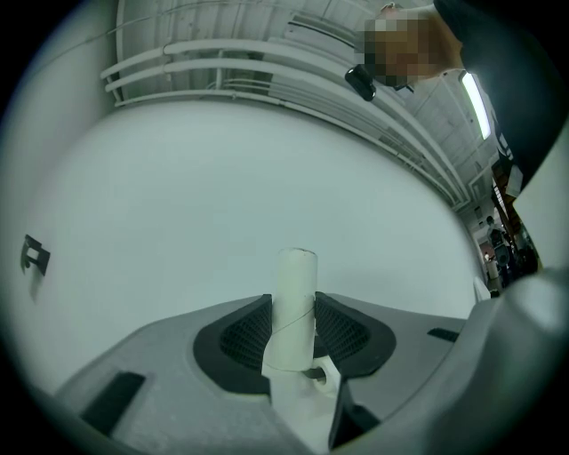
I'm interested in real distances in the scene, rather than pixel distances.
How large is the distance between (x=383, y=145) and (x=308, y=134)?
958 millimetres

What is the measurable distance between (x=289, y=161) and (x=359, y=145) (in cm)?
93.7

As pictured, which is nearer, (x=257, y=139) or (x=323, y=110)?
(x=257, y=139)

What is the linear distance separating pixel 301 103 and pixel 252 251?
1.298 meters

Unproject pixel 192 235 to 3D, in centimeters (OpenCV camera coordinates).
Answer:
(-24.1, 1.9, 30.0)

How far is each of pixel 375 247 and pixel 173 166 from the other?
0.831m

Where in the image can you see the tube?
(292,306)

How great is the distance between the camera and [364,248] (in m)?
0.453

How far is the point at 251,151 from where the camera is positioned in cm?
53.2

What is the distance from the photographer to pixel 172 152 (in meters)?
0.414

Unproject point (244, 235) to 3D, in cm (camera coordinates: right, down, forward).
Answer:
(-11.3, 2.2, 34.2)

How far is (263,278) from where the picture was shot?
30.4 cm

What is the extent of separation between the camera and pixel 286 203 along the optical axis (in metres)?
0.439

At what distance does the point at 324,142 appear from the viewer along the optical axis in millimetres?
801

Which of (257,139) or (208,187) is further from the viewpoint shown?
(257,139)

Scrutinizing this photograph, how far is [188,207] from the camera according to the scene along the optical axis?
13.01 inches

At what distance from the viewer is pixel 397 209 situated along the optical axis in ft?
2.292

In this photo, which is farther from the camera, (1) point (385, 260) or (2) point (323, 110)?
(2) point (323, 110)
